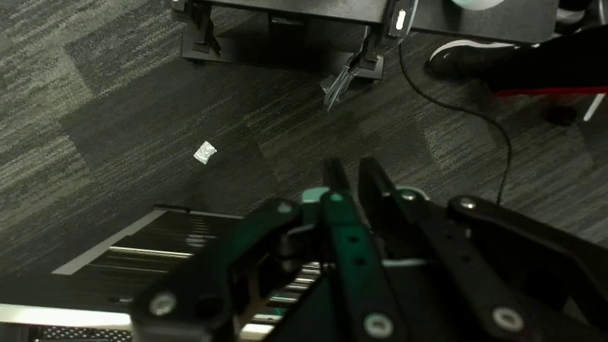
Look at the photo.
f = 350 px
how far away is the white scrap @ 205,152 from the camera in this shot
115 cm
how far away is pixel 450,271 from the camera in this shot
9 cm
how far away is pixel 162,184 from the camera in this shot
116 cm
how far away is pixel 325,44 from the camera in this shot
109 cm
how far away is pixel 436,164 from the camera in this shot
124 cm
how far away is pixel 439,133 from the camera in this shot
123 cm
